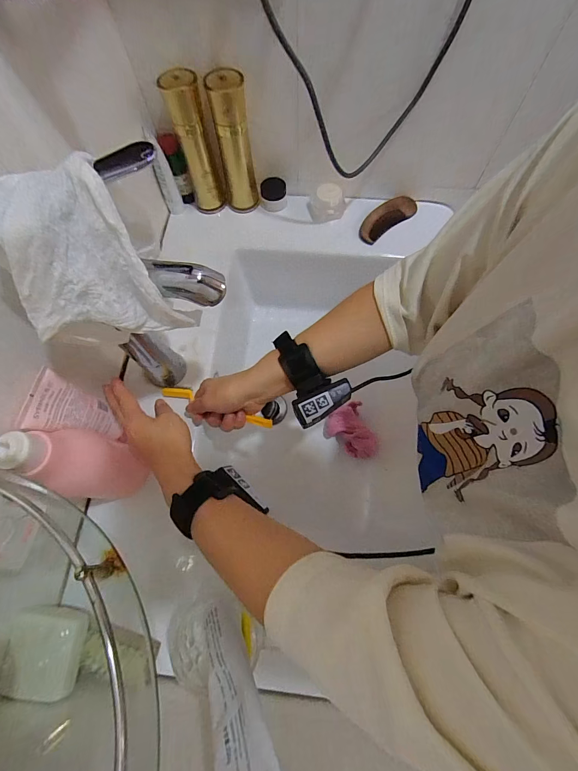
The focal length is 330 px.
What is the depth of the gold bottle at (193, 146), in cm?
50.8
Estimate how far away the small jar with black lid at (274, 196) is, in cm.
57.5
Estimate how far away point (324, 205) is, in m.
0.542
